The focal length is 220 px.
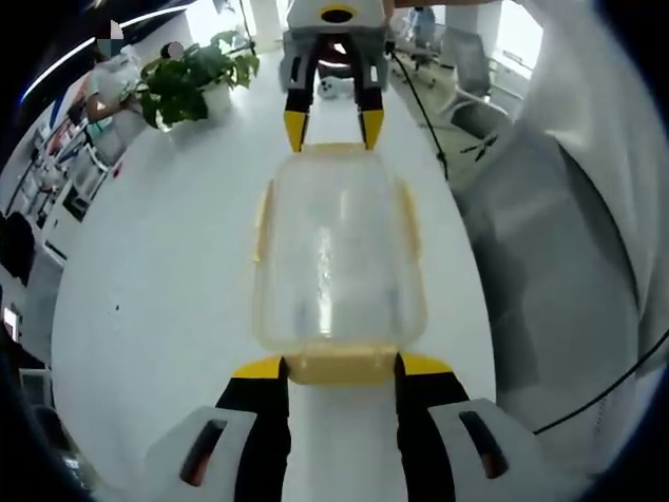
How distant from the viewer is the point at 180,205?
34.9cm

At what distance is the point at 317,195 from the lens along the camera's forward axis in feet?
0.774

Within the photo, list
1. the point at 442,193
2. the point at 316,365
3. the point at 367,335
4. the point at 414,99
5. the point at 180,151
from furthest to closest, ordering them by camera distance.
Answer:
the point at 414,99 > the point at 180,151 > the point at 442,193 > the point at 367,335 > the point at 316,365

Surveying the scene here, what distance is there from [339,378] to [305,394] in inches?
4.97

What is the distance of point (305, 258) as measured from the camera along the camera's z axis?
211 mm

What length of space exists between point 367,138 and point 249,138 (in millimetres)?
350

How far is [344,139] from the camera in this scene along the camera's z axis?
1.272 feet

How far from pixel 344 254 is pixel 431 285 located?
0.116 m

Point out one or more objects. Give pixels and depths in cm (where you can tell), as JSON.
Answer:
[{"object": "yellow end latch", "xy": [339, 367], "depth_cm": 10.6}, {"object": "potted plant", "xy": [191, 82]}, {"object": "white table", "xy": [165, 304], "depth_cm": 25.4}, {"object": "black cable", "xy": [418, 103]}, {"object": "clear plastic food container", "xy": [336, 256]}]

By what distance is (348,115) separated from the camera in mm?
438

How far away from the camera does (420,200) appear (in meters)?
0.305

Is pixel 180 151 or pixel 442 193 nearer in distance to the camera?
pixel 442 193

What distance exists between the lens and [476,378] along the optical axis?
185 millimetres

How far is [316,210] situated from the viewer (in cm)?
23.0

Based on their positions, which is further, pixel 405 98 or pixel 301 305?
pixel 405 98

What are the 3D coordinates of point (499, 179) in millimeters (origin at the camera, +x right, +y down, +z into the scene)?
(226, -98, 235)

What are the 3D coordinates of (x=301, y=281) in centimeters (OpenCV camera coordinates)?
(-3.0, 2.7, 20.2)

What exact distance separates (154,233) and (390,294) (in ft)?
1.373
